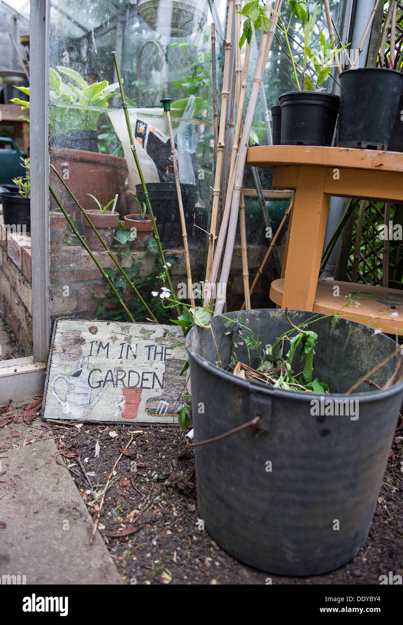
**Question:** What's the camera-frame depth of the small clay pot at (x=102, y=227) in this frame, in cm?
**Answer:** 197cm

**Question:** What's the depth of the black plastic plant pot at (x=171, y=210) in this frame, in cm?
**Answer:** 209cm

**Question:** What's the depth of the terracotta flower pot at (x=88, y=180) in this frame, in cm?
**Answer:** 194cm

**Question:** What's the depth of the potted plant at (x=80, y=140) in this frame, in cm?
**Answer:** 191cm

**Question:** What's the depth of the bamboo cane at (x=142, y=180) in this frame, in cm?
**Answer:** 190cm

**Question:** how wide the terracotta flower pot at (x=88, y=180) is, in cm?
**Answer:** 28cm

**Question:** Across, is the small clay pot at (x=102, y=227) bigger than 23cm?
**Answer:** no

